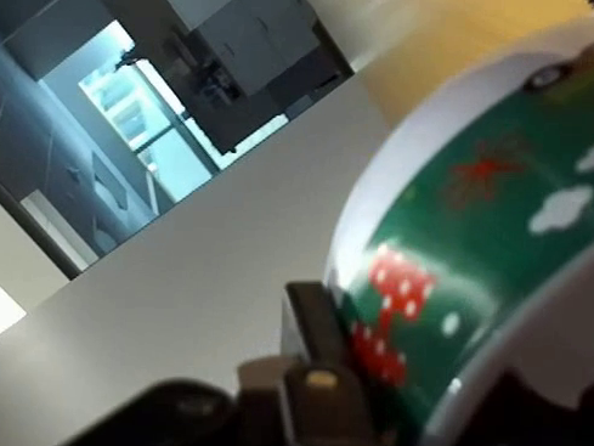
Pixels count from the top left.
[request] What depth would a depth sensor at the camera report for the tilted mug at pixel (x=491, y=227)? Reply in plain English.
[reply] The depth is 0.121 m.
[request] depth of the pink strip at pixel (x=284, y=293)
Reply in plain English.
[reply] I'd need a view that shows the pink strip, and this one doesn't.
